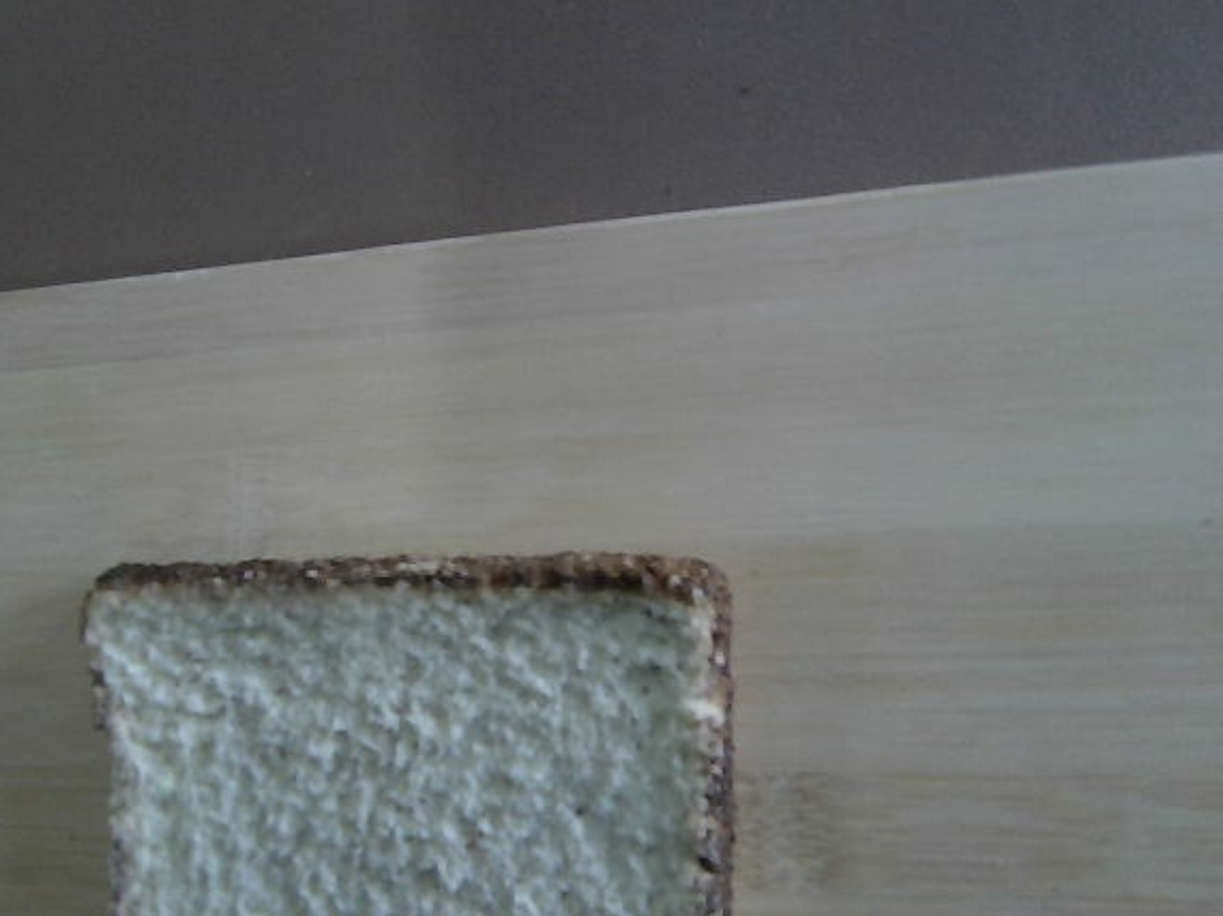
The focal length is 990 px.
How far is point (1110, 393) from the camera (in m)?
0.152
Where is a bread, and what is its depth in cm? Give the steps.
Location: (404, 775)
Edges: (114, 774), (730, 774)
Span in the image = 730 - 114 = 616 px
Physical span ~ 10.2 cm
Depth = focal length * physical span / span in the image = 990 * 10.2 / 616 = 16.4 cm
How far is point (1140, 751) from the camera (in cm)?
14.9
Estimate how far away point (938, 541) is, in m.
0.157
